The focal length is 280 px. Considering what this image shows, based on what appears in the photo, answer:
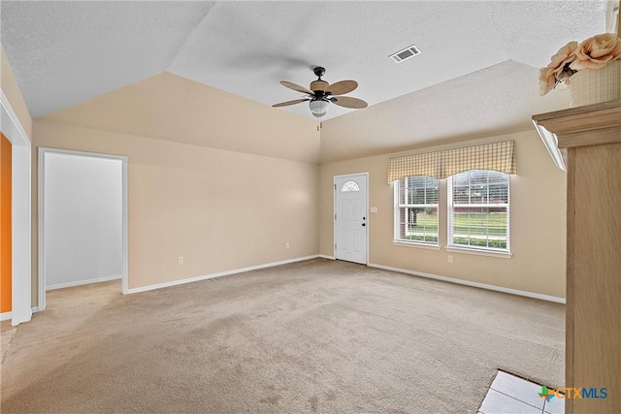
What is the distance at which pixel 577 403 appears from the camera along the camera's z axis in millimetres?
673

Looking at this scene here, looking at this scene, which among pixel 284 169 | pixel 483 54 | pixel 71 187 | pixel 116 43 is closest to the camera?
pixel 116 43

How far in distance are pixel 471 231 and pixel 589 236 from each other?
456 cm

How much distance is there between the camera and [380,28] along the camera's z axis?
97.1 inches

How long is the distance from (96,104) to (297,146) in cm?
341

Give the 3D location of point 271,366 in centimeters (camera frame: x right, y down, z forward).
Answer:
(-33, 132, 232)

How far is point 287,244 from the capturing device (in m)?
6.39

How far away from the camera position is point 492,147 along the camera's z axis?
170 inches

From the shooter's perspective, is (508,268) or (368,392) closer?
(368,392)

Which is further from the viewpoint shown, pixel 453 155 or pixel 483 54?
pixel 453 155

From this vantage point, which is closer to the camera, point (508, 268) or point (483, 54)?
point (483, 54)

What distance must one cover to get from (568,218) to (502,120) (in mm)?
4131

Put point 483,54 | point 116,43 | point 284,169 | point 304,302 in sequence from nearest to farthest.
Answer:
point 116,43, point 483,54, point 304,302, point 284,169

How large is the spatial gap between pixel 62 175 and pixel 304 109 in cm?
415

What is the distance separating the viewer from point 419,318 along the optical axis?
10.7 ft

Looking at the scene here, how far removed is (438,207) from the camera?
507 centimetres

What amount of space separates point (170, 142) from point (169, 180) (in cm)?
64

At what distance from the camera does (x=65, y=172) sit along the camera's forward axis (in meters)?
4.67

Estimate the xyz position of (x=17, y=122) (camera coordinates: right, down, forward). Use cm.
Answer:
(-262, -75, 250)

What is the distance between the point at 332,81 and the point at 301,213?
3.70 metres

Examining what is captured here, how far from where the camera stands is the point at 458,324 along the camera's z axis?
3104 millimetres

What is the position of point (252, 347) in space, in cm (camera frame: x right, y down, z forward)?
(-54, 132, 262)

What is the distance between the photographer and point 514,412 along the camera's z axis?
1.82 metres
